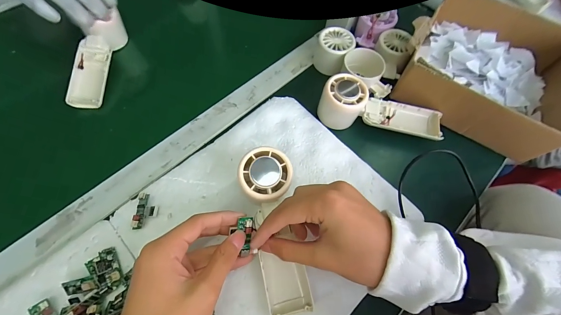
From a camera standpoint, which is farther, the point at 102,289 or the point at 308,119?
the point at 308,119

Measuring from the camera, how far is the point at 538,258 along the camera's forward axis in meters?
0.194

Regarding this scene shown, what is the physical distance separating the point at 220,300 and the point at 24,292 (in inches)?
7.48

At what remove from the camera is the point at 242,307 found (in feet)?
0.838

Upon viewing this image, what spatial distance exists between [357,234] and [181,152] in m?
0.241

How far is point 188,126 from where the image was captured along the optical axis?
35.1 centimetres

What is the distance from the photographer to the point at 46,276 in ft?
0.836

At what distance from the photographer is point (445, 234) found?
0.212 metres

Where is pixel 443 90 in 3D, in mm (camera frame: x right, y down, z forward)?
(211, -87, 330)

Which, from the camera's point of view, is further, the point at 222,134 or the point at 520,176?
the point at 520,176

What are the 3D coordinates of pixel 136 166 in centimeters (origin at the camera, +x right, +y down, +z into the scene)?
(-18.2, 1.1, 32.4)

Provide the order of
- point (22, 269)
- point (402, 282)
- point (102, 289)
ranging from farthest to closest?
1. point (22, 269)
2. point (102, 289)
3. point (402, 282)

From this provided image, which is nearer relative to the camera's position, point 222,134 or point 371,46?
point 222,134

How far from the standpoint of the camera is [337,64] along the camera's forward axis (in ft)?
1.221

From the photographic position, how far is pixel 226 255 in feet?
0.733

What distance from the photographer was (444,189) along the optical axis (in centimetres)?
33.8

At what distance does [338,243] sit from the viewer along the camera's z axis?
0.677ft

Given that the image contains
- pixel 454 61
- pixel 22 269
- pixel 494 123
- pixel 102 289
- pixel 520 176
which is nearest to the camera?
pixel 102 289

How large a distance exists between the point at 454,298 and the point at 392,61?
0.310 m

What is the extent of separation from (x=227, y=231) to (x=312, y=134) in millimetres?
167

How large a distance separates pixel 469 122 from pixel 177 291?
0.393m

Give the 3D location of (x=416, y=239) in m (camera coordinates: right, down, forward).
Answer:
(0.109, 0.066, 0.205)
